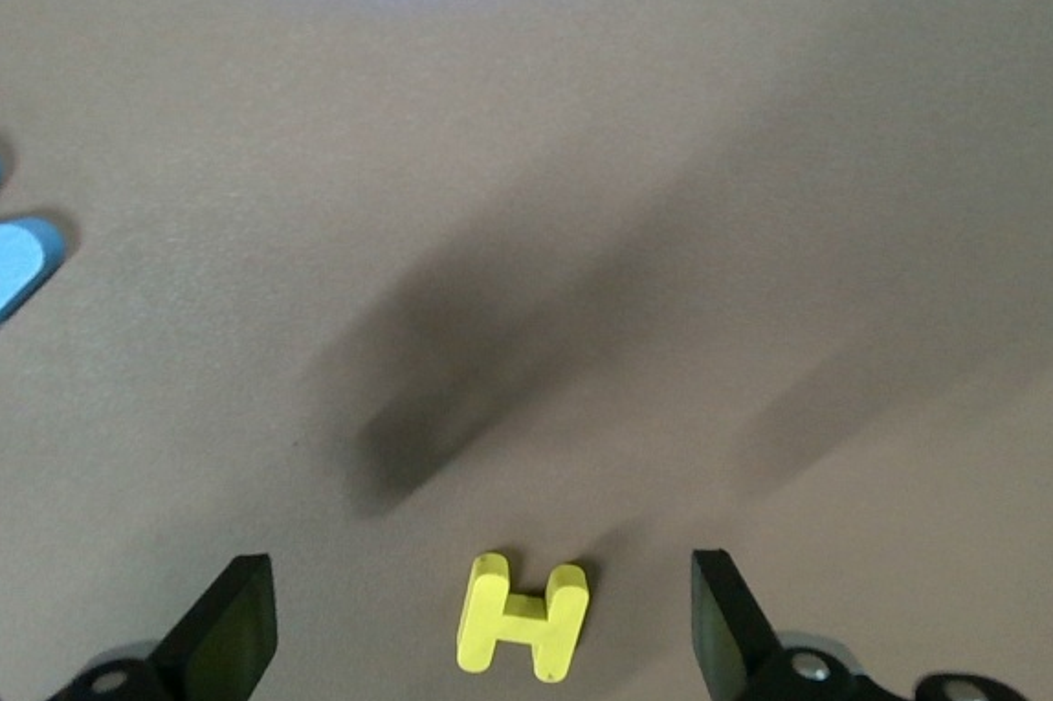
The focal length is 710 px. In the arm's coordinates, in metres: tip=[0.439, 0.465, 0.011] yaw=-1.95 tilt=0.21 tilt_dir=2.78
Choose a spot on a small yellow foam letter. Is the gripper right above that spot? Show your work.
Small yellow foam letter: at (496, 613)
Going straight down, the gripper lands at: (486, 524)
Offset right in the picture: about 0.003 m
Offset up in the picture: about -0.020 m
Picture right, in the arm's axes = (cos(yaw), sin(yaw)) = (cos(-1.95), sin(-1.95)) = (-0.370, -0.929)
Picture up, in the arm's axes = (-sin(yaw), cos(yaw)) = (0.929, -0.370)
Move = offset right * picture right + offset up * picture up = 0.003 * (-0.370, -0.929) + (-0.020) * (0.929, -0.370) = (-0.020, 0.005) m
New position = tip + move = (0.439, 0.465) + (-0.020, 0.005) = (0.419, 0.470) m
Length of the move = sqrt((-0.020)^2 + 0.005^2) = 0.021 m
Lined up (within 0.02 m)? 0.021 >= 0.02, so no
